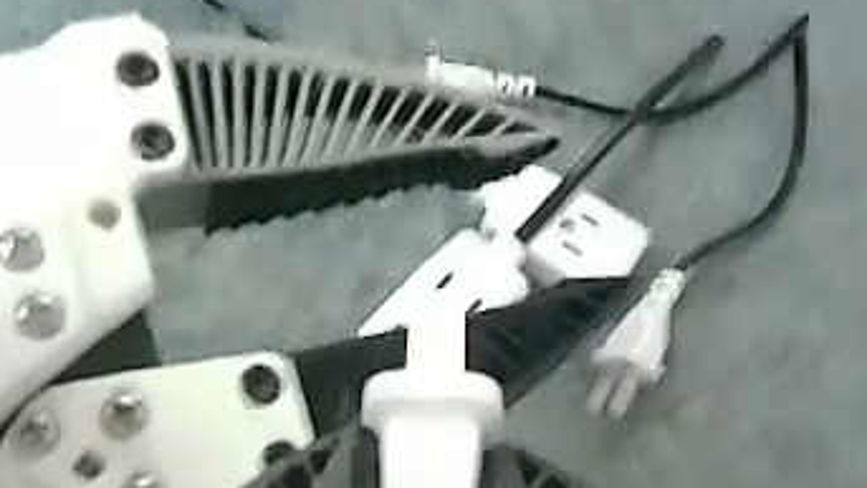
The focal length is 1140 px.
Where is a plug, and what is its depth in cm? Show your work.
Location: (628, 362)
Endpoints: (589, 410), (674, 306)
Size in pixels = √((674 − 589)² + (410 − 306)²) = 134 px
True size ≈ 4.5 cm
Distance = focal length × true size / size in pixels = 1140 × 4.5 / 134 = 38.3 cm
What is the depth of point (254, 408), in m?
0.162
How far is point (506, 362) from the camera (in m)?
0.173
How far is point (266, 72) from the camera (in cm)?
17.4
